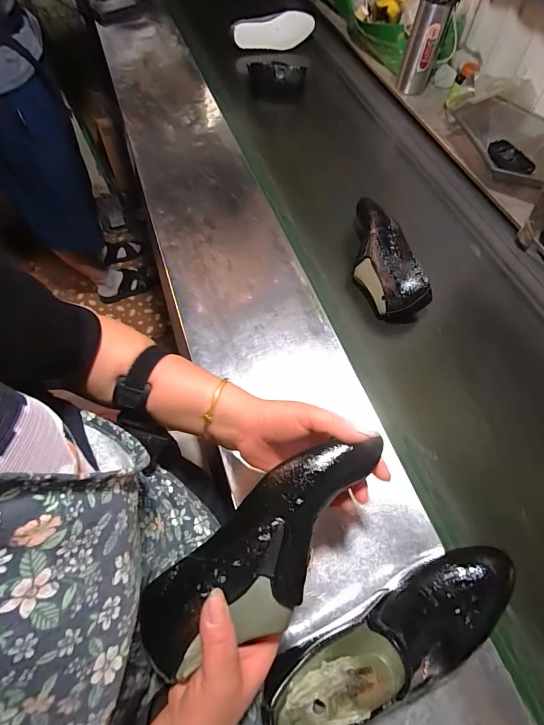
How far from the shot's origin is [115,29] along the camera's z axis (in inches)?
41.88

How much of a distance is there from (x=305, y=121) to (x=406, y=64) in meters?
0.315

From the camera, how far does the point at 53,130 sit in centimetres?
90.3

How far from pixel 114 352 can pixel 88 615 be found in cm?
22.1

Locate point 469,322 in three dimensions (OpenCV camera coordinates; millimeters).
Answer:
(350, -72, 627)

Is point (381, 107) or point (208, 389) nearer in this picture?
point (208, 389)

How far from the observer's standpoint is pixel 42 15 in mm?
1392

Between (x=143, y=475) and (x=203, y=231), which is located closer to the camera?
(x=143, y=475)

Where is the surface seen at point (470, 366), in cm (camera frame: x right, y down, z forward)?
(33.6, 0.6, 60.2)

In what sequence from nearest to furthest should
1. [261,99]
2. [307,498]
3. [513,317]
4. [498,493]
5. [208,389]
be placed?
[307,498] < [208,389] < [498,493] < [513,317] < [261,99]

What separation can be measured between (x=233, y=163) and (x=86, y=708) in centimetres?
86.0

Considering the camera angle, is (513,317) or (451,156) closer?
(513,317)

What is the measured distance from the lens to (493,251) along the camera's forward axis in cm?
71.8

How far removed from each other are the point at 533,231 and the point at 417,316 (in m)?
0.313

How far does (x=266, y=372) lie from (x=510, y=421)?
1.281 ft

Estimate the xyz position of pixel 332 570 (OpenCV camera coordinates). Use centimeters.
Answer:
(7.2, 24.4, 43.7)

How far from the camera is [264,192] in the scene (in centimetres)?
72.5

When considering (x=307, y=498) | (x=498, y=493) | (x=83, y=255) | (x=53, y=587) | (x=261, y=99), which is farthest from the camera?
(x=83, y=255)

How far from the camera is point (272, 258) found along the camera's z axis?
0.634 metres

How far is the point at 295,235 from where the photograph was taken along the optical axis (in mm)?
699

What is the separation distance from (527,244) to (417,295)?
12.41 inches

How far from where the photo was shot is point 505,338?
2.006 ft

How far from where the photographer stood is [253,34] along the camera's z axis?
1.038 meters
